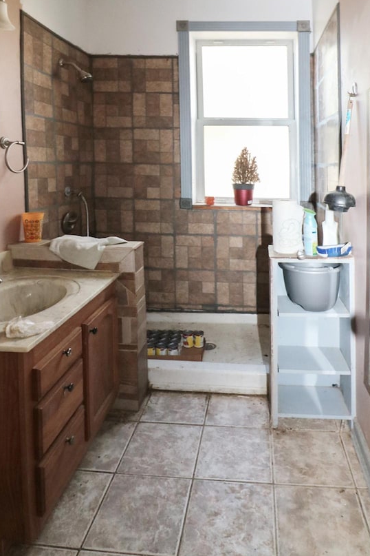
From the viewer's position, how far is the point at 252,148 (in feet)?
13.8

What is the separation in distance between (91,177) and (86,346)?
2159 millimetres

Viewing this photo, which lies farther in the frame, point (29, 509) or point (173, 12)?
point (173, 12)

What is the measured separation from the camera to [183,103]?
3989 mm

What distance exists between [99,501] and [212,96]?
3134 mm

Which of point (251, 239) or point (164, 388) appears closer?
point (164, 388)

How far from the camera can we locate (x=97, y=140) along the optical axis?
13.5 ft

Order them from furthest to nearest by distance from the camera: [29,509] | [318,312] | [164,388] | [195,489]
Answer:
[164,388] > [318,312] > [195,489] > [29,509]

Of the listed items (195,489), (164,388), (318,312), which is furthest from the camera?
(164,388)

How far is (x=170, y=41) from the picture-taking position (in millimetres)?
3940

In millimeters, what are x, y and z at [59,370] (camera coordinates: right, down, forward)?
(-473, 347, 2001)

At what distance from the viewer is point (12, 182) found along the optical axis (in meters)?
2.90

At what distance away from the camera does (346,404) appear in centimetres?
277

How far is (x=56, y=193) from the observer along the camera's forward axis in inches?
138

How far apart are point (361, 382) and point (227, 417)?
29.7 inches

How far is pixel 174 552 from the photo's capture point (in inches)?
74.4

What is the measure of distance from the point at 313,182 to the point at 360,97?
166 centimetres

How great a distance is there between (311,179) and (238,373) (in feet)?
5.54

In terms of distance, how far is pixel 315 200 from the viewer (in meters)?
4.02

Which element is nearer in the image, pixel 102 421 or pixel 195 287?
pixel 102 421

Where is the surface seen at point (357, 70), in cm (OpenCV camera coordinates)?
(80, -96, 244)

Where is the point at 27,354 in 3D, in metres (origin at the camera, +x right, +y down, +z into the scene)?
(-0.52, 0.25, 1.75)

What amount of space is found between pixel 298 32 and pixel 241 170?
1080 mm
